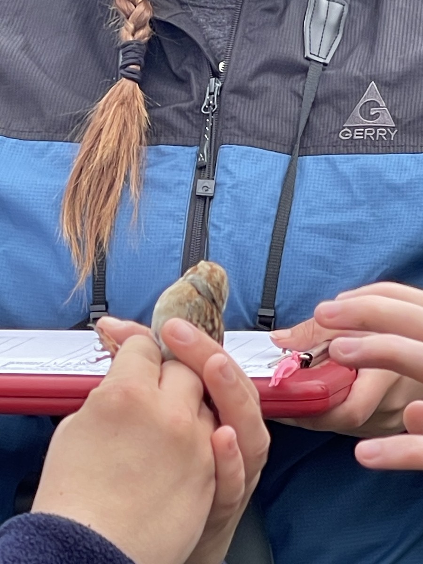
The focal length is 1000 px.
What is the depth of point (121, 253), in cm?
68.3
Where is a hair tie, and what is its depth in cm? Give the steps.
Pixel: (132, 58)
Edge pixels: (130, 79), (133, 39)
Span in the image = sqrt((133 - 130)**2 + (79 - 39)**2) = 40 px
Real span ~ 2.8 cm
Distance from the camera = focal length * real span / span in the image = 1000 * 2.8 / 40 = 70.0 cm
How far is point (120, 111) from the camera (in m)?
0.69
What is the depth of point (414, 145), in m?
0.68
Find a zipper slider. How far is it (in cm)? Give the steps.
Pixel: (209, 119)
Edge pixels: (201, 167), (215, 77)
Span in the image = sqrt((215 - 201)**2 + (167 - 77)**2) = 91 px
Real span ~ 6.4 cm
Distance from the camera = focal length * real span / span in the image = 1000 * 6.4 / 91 = 70.3 cm
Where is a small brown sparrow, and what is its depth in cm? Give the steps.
Pixel: (186, 305)
Edge pixels: (97, 358), (227, 282)
Span in the image = sqrt((227 - 97)**2 + (358 - 282)**2) = 151 px
Real span ~ 7.7 cm
Distance from the camera = focal length * real span / span in the image = 1000 * 7.7 / 151 = 51.0 cm
